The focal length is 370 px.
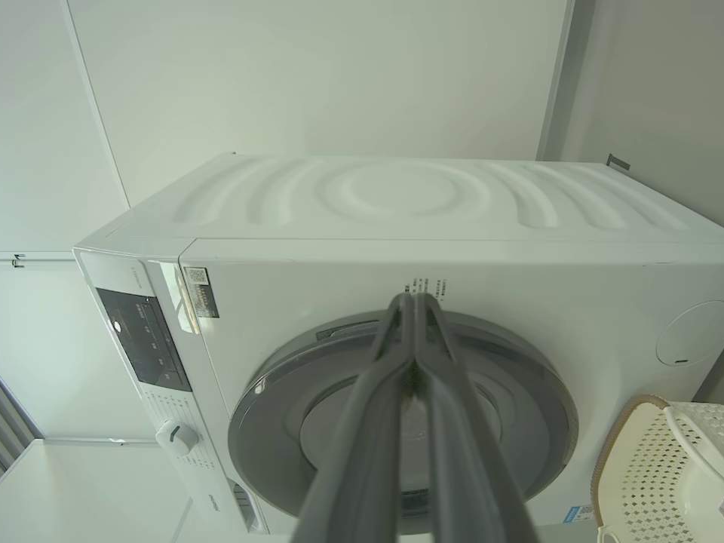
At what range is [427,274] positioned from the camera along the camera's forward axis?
370 millimetres

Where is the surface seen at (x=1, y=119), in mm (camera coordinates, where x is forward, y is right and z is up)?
(911, -841, 355)

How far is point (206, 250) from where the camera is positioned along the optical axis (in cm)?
36.6

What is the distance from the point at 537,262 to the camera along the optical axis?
1.193ft

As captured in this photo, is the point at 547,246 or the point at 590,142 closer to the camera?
the point at 547,246

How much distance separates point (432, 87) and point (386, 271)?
25.93 inches

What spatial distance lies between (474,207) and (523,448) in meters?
0.33

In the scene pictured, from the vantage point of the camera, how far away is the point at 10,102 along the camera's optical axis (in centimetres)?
89.0

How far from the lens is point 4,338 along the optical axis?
1.26 m

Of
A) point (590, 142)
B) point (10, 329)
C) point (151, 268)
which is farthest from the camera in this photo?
point (10, 329)

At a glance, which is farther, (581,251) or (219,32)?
(219,32)

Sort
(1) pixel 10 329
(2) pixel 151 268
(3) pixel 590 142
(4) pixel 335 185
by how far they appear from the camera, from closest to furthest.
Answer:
(2) pixel 151 268
(4) pixel 335 185
(3) pixel 590 142
(1) pixel 10 329

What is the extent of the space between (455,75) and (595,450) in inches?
31.59

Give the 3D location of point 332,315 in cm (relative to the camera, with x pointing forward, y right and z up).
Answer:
(40.0, -3.0, -4.6)

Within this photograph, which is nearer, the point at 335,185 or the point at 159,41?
the point at 335,185

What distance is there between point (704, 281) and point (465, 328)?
0.946 ft

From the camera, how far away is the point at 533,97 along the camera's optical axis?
86.5cm

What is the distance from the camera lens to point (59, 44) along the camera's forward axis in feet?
2.73

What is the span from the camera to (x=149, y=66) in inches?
32.79

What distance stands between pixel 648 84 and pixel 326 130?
0.66 metres

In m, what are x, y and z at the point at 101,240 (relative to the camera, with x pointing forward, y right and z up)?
(0.376, -0.247, 0.029)

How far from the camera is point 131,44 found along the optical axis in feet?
2.65

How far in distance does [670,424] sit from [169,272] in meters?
0.54
